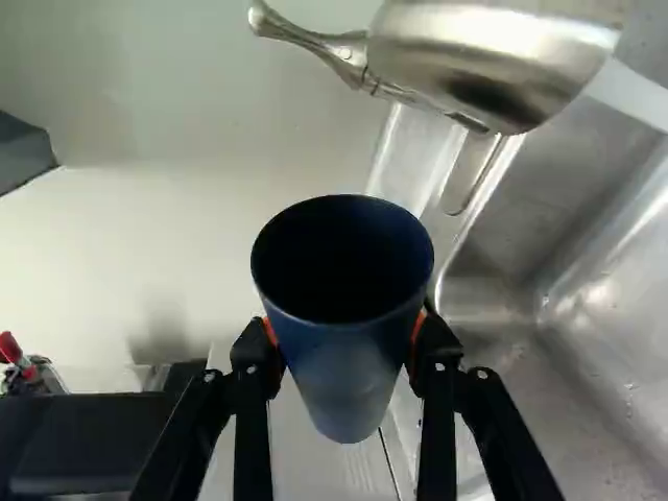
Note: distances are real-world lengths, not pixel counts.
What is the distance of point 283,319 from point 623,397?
1.465 ft

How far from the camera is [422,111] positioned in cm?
34.6

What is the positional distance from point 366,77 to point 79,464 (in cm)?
62.2

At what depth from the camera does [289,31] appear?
205 mm

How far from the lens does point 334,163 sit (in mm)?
395

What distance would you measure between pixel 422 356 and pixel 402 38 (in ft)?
0.469

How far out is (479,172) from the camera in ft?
0.994

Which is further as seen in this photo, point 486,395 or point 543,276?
point 543,276

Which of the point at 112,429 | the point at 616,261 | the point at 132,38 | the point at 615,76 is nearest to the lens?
the point at 615,76

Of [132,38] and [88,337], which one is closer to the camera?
[132,38]

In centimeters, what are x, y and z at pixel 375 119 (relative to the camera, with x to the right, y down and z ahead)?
(4.6, -20.8, 36.7)

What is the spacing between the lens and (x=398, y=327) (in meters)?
0.096

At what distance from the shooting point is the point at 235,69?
0.988 ft

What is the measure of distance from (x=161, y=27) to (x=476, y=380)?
436mm

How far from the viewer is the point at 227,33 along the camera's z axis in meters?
0.281

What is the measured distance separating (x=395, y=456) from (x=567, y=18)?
50.7 cm

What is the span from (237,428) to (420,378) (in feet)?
0.284

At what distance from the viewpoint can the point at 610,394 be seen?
0.996 feet

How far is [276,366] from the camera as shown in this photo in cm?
13.7

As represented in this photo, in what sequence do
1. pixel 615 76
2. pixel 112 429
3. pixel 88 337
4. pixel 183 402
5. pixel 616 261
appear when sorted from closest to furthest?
pixel 183 402
pixel 615 76
pixel 616 261
pixel 112 429
pixel 88 337

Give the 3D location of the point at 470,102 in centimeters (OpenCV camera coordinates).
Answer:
(4.8, -6.0, 9.4)

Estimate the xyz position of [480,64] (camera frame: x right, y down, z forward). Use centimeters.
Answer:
(4.5, -6.5, 8.1)

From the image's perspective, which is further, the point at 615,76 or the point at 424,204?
the point at 424,204
